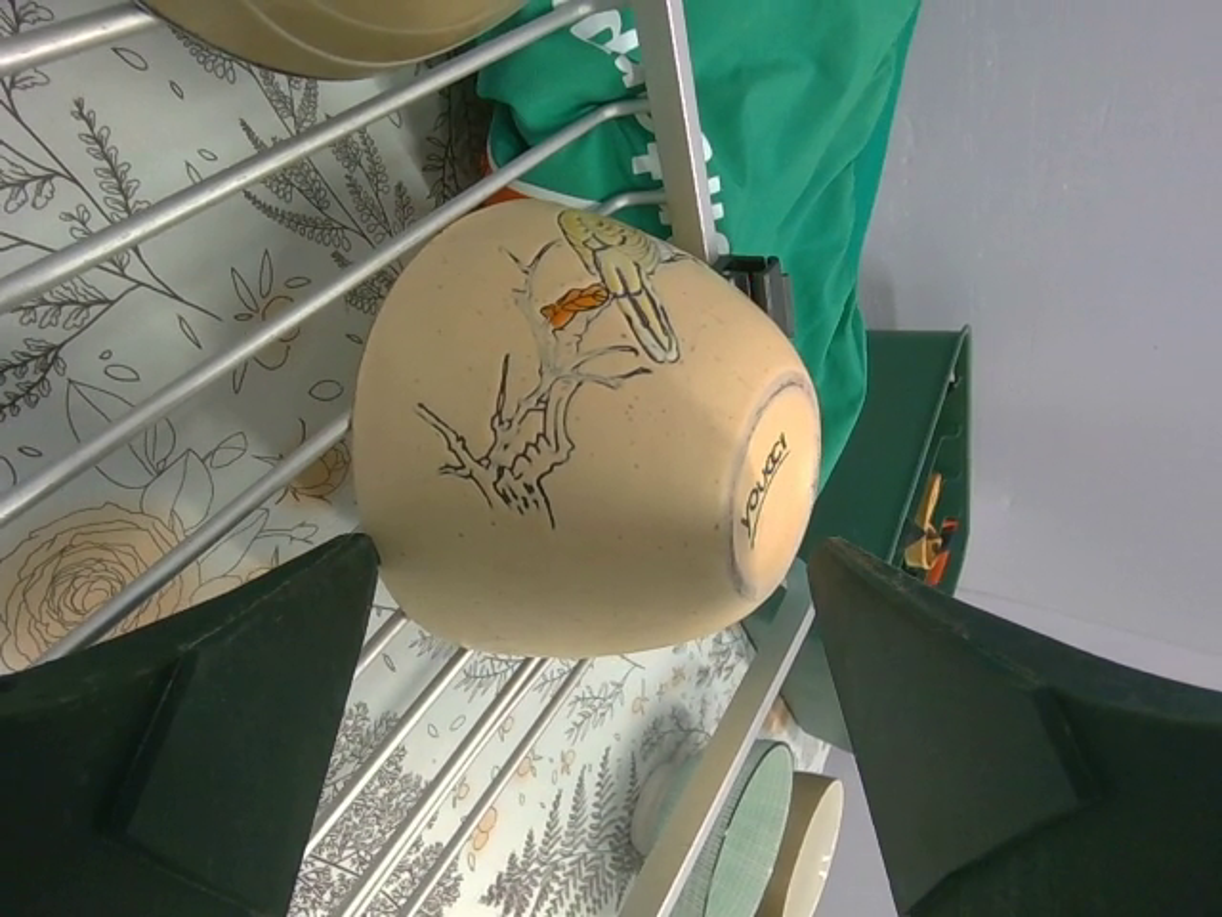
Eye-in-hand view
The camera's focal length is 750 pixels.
will need to grip the beige bowl at [587, 421], how wide is it
1: 6 cm
2: 4 cm
3: 9 cm
4: 13 cm
3

Which is more close to camera, the beige bowl at [587, 421] or the rack?
1: the beige bowl
2: the rack
1

